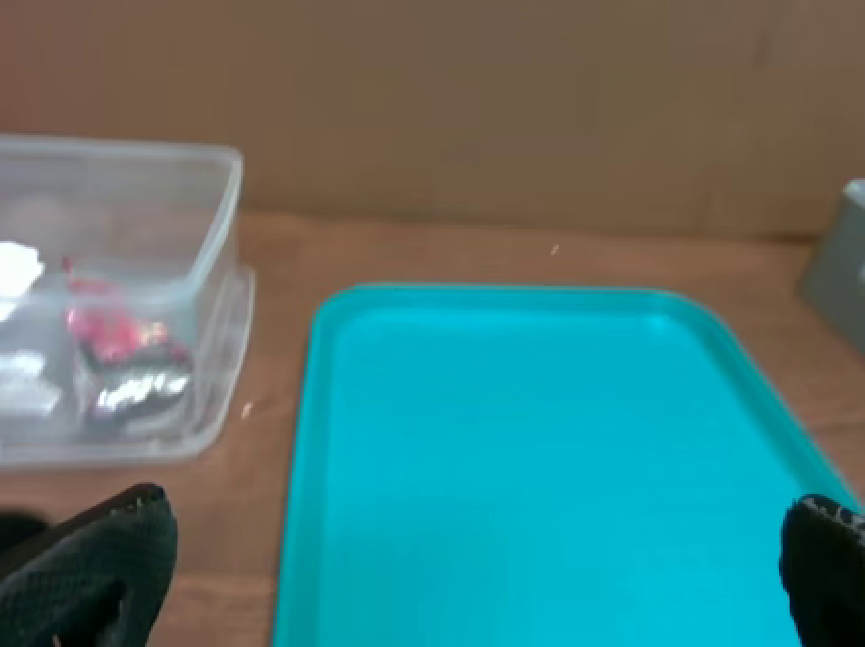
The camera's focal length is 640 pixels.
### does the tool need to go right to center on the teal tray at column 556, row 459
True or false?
True

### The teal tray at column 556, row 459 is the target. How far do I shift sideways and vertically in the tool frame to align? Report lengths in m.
0.042 m right and 0.177 m down

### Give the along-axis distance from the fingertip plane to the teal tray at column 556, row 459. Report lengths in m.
0.222 m

